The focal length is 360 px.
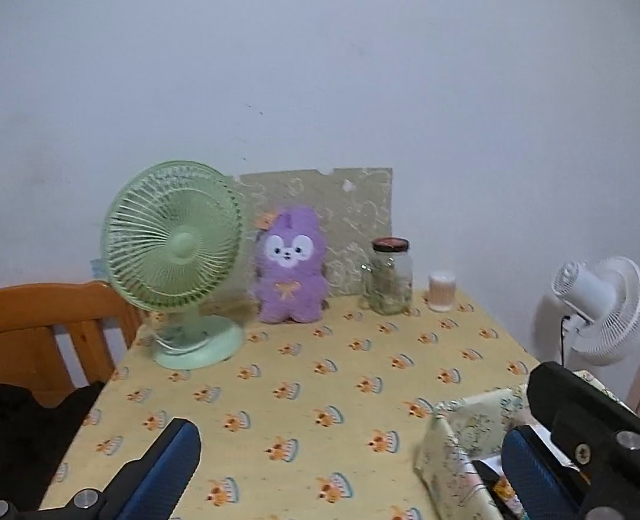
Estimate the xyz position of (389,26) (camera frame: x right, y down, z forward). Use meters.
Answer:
(0.133, -0.508, 0.657)

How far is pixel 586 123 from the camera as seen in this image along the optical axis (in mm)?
743

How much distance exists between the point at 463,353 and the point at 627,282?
519 mm

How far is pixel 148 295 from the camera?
0.466m

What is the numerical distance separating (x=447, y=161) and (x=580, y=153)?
41.6cm

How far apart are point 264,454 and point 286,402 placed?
3.85 inches

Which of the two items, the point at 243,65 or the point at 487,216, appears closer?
the point at 243,65

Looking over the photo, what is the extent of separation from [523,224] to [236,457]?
0.814m

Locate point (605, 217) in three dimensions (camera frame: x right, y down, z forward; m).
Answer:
(0.821, -0.162, 0.822)

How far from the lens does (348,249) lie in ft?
2.575

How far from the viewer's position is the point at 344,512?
0.922 ft

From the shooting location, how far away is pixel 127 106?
0.646 metres

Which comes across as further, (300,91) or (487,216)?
(487,216)

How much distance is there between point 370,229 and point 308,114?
277 mm

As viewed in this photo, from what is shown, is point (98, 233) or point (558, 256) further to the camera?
point (558, 256)

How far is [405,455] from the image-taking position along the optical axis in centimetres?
34.9

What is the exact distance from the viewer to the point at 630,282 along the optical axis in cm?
62.7

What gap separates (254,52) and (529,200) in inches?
28.18

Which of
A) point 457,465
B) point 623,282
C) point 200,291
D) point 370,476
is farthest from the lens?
point 623,282

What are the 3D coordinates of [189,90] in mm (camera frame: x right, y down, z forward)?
(-268, -354, 657)

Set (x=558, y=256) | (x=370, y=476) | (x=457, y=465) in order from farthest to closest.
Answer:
1. (x=558, y=256)
2. (x=370, y=476)
3. (x=457, y=465)

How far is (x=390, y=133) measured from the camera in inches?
28.54

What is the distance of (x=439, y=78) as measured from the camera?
697 millimetres
